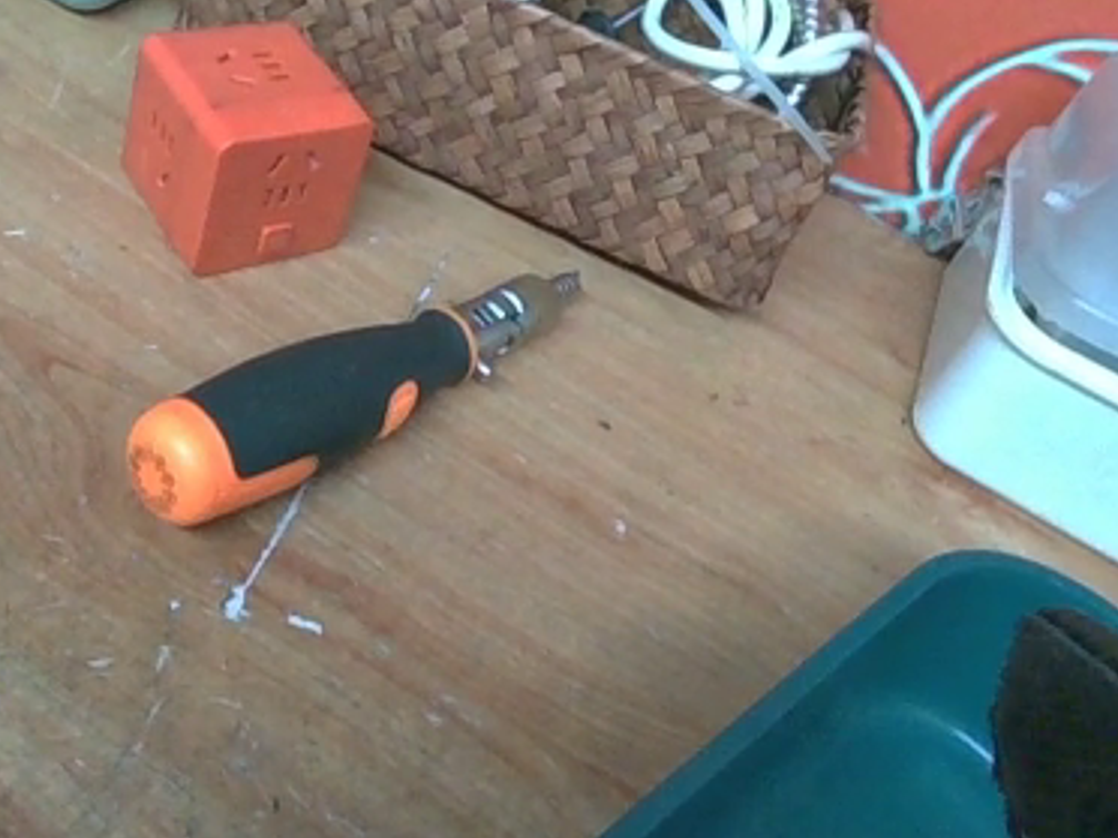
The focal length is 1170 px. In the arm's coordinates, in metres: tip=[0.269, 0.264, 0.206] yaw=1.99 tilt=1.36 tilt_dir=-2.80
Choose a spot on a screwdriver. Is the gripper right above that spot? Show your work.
Screwdriver: pixel (311, 409)
Where the gripper would land: below the picture
Gap right in the picture ≈ 0.007 m
Gap up in the picture ≈ 0.169 m
Picture right, in the arm's axes = (cos(yaw), sin(yaw)) = (cos(1.99), sin(1.99)) = (-0.407, 0.913)
Picture up, in the arm's axes = (-sin(yaw), cos(yaw)) = (-0.913, -0.407)
Move = gap right · picture right + gap up · picture up = 0.007 · (-0.407, 0.913) + 0.169 · (-0.913, -0.407) = (-0.157, -0.062) m
Goal = tip + move = (0.269, 0.264) + (-0.157, -0.062) = (0.112, 0.202) m
Distance to move = √((-0.157)² + (-0.062)²) = 0.169 m
Lined up (within 0.02 m)? 0.169 ≥ 0.02, so no
